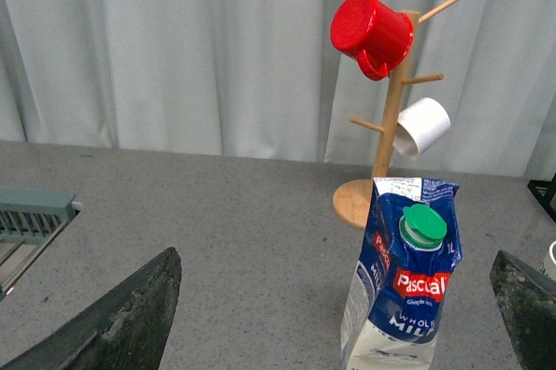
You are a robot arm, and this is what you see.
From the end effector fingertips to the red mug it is 35.2 centimetres.
